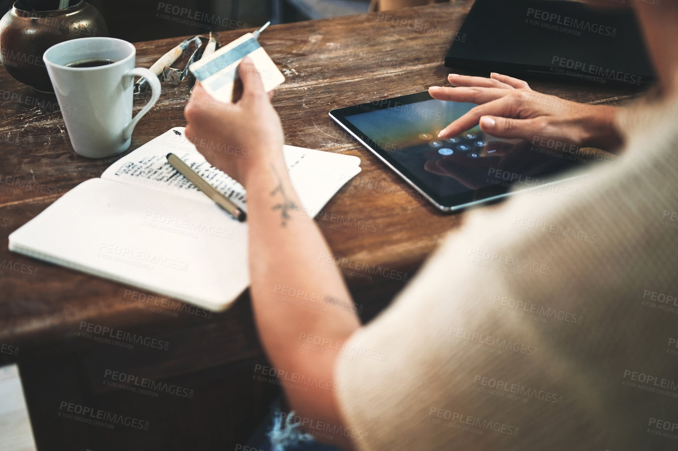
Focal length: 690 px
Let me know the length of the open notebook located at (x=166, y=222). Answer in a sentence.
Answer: It's about 25.0 centimetres long.
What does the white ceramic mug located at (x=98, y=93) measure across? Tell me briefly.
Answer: Around 8.1 centimetres, I'd say.
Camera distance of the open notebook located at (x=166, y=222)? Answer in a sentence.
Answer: The camera is 48.8 centimetres from the open notebook located at (x=166, y=222).
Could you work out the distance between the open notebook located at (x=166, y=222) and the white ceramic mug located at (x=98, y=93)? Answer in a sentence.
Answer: It's about 13.3 centimetres.
